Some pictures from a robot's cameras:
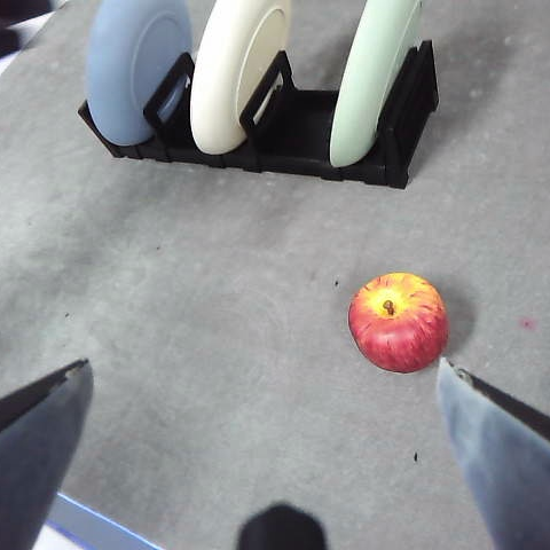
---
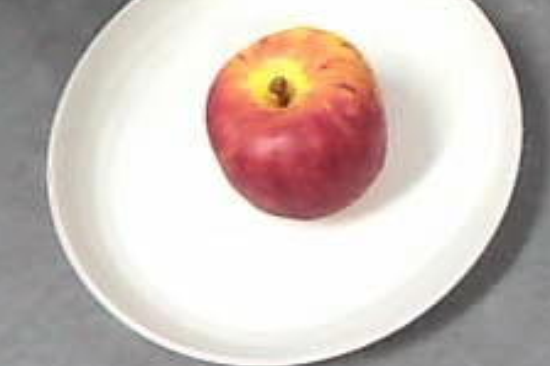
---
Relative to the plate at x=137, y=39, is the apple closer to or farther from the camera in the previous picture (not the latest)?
closer

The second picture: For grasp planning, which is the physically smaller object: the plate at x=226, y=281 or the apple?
apple

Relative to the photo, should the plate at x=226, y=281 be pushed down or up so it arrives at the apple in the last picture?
up

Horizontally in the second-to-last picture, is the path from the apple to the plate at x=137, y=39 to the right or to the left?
left

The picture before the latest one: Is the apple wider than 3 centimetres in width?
yes

